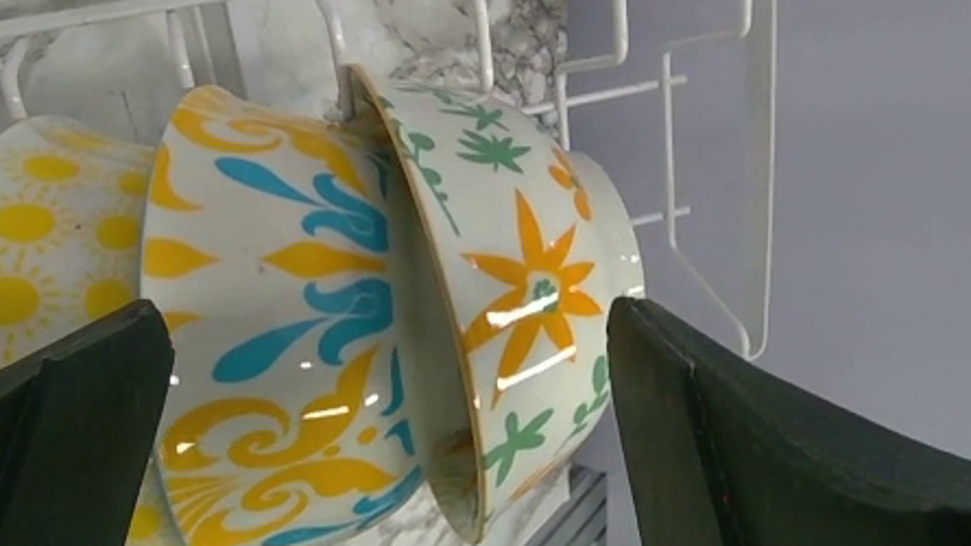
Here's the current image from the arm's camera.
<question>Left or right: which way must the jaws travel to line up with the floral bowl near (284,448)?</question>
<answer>left</answer>
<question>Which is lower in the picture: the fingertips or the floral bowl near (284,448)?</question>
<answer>the floral bowl near (284,448)</answer>
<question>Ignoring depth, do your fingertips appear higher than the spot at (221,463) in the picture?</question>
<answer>yes</answer>
